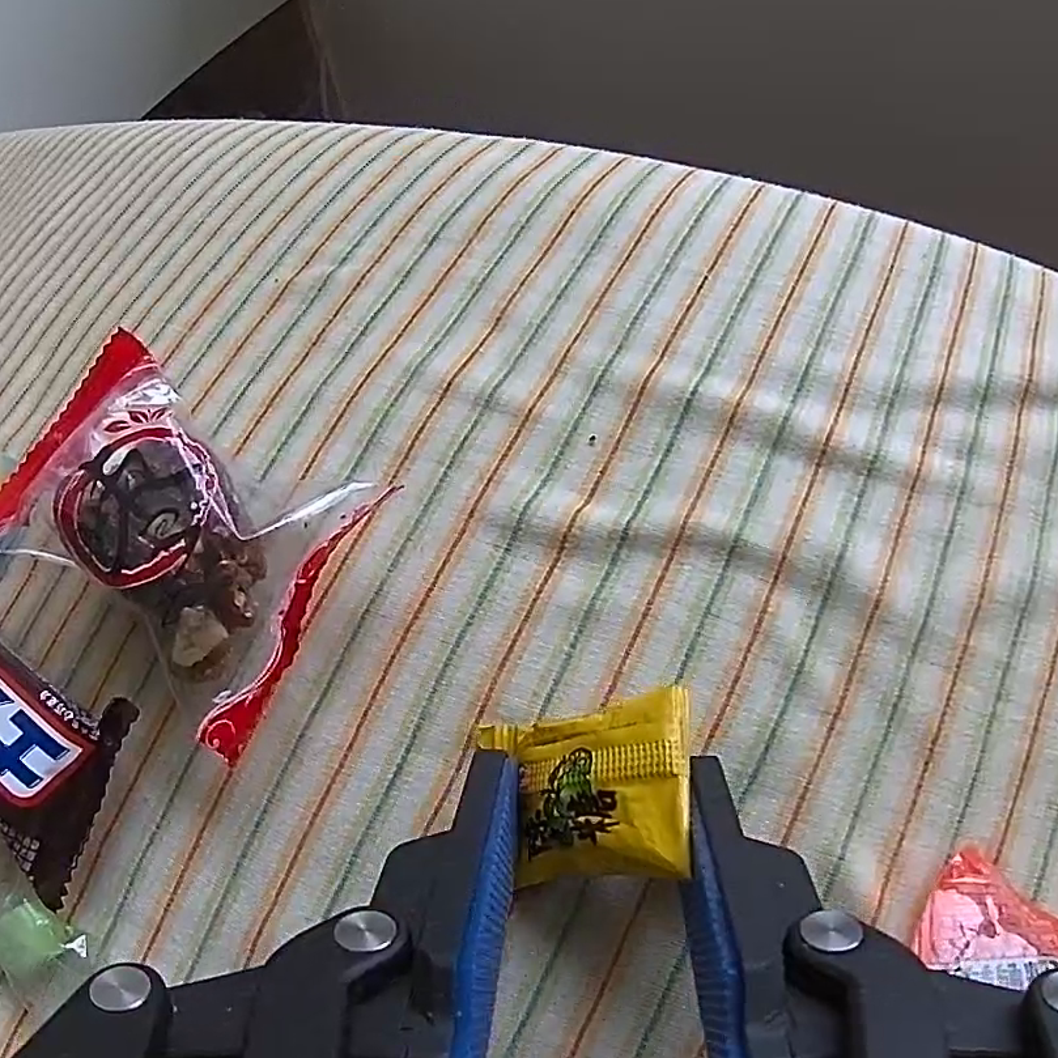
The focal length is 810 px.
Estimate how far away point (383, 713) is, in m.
0.135
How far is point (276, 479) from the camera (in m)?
0.157
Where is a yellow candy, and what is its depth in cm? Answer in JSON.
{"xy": [606, 784], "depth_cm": 11.0}
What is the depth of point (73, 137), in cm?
23.6
